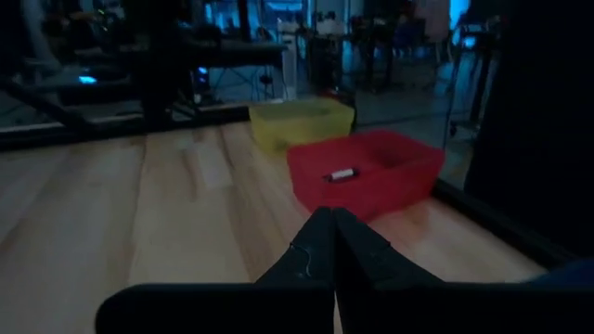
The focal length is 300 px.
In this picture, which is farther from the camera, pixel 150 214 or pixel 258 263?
pixel 150 214

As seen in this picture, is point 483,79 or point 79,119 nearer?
point 79,119

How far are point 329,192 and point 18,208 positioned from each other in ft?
1.37

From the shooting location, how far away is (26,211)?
39.3 cm

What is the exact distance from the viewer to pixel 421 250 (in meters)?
0.32

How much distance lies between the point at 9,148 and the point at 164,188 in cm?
39.7

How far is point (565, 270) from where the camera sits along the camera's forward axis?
0.23 meters

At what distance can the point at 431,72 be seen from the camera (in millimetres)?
4206

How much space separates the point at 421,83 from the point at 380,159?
4.30m

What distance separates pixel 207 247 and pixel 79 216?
190mm

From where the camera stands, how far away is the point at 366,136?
47.6 cm

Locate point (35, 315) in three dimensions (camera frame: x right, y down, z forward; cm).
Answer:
(-22.5, 12.5, 25.4)

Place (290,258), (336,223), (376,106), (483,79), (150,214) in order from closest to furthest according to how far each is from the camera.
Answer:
(290,258) < (336,223) < (150,214) < (483,79) < (376,106)

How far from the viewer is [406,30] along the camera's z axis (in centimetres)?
418.8

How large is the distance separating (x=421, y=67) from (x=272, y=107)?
14.010 ft

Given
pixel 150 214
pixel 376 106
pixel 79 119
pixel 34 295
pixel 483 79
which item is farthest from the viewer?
pixel 376 106

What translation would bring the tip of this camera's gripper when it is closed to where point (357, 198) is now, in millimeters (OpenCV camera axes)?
(54, 15, 231)

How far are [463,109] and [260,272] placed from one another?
3.92m

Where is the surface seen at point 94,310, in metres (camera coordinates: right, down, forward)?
(-0.178, 0.123, 0.258)

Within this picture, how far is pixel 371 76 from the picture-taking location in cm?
436.9

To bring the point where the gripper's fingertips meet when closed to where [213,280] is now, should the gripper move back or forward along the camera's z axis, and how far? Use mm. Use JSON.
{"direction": "forward", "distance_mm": 179}

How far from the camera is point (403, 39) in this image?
4228 millimetres

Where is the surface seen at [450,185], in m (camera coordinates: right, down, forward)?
(0.207, 0.023, 0.413)

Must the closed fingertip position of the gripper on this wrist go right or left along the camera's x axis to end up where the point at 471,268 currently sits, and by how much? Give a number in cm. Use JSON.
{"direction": "right", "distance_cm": 16.1}

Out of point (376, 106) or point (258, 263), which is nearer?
point (258, 263)

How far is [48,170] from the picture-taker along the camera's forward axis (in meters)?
0.50

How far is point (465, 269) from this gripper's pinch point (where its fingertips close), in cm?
25.7
